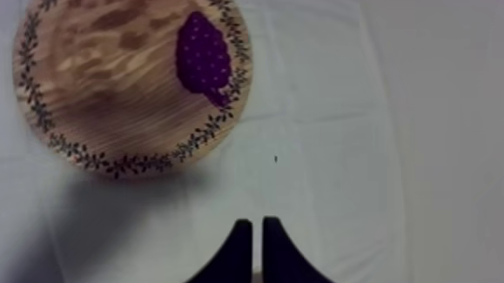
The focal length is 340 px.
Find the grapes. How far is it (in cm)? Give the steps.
Pixel: (205, 59)
Edge pixels: (176, 59), (230, 59)
Apparent span = 230 - 176 = 54 px
True span: about 6.4 cm
Distance from the camera = focal length * true span / apparent span = 340 * 6.4 / 54 = 40.3 cm
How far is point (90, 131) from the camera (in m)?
0.337
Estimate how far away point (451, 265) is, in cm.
51.0
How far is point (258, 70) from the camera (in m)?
0.447
